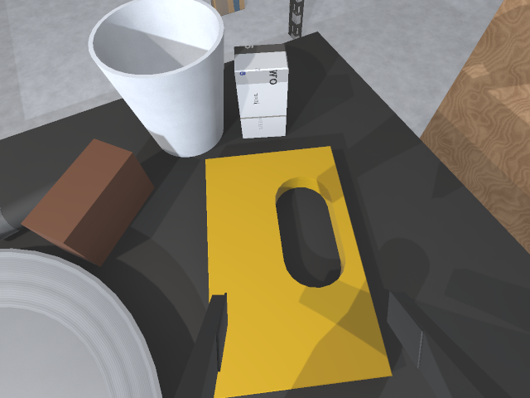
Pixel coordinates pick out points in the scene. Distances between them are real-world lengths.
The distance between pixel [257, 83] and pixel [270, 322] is 16.6 centimeters.
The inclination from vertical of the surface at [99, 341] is 64°.
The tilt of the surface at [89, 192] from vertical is 90°.
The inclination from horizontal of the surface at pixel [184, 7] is 82°.
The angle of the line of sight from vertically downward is 29°.
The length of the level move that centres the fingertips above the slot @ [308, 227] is 6.5 centimeters.
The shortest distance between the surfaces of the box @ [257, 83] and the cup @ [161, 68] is 0.8 centimeters.
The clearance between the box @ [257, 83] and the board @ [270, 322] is 2.8 centimeters.
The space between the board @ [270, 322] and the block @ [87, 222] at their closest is 4.5 centimeters.
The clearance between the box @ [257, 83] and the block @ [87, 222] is 8.8 centimeters.
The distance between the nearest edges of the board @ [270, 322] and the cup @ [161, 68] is 1.6 centimeters.
